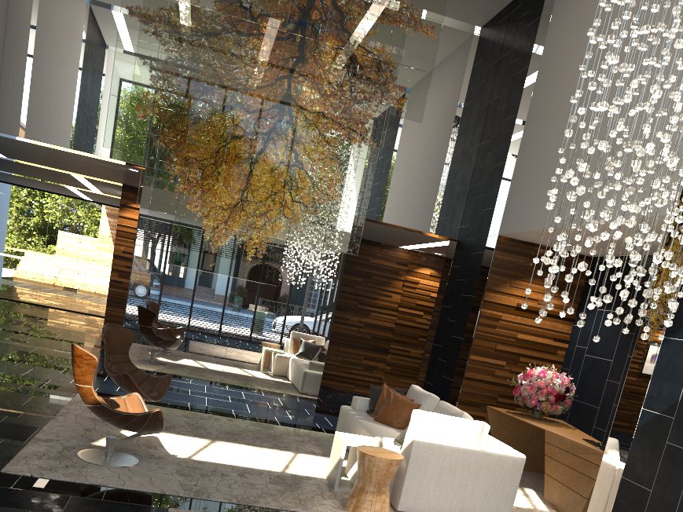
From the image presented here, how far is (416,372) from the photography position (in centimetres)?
1293

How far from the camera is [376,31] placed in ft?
29.2

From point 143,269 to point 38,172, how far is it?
5.07 metres

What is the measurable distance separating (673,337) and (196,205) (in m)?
5.46

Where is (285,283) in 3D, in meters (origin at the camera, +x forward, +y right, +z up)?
(9.53, -0.77, -0.37)

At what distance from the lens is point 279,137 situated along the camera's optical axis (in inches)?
340

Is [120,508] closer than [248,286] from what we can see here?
Yes

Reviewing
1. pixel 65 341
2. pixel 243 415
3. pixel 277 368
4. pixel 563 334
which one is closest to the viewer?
pixel 243 415

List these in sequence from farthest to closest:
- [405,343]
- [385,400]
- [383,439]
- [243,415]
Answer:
1. [405,343]
2. [243,415]
3. [385,400]
4. [383,439]

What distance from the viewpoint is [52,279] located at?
17.5 meters

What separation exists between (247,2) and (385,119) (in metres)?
2.00

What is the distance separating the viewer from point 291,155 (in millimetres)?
8661

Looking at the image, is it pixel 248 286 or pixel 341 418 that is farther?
pixel 248 286

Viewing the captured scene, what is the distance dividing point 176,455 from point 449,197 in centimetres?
573

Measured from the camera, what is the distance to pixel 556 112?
806 centimetres

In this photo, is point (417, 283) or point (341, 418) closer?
point (341, 418)

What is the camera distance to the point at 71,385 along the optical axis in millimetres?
8081

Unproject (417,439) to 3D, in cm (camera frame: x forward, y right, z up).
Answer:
(540, 63, -147)

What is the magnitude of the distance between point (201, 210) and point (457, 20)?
436 centimetres

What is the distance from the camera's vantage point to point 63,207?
57.8 feet

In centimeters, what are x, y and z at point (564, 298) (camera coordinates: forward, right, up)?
(429, 138, -27)

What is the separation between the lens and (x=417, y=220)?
9933mm

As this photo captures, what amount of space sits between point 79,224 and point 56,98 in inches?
364
